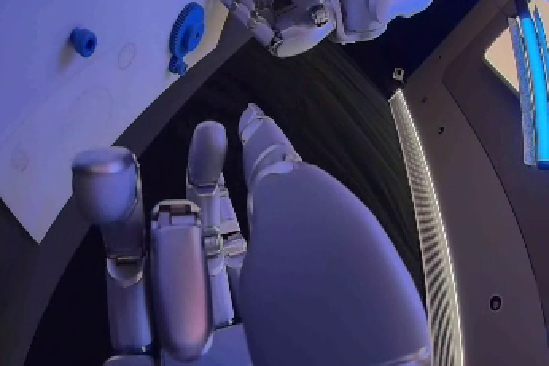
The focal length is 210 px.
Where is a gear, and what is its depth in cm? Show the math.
Location: (186, 29)
Endpoints: (169, 67), (199, 6)
Apparent size = sqrt((199 - 169)^2 + (67 - 6)^2) = 68 px
Actual size ≈ 7.5 cm
Distance = focal length * actual size / apparent size = 210 * 7.5 / 68 = 23.2 cm
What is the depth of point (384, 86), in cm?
272.9
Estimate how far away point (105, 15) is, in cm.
10.9
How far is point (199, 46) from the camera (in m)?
0.311
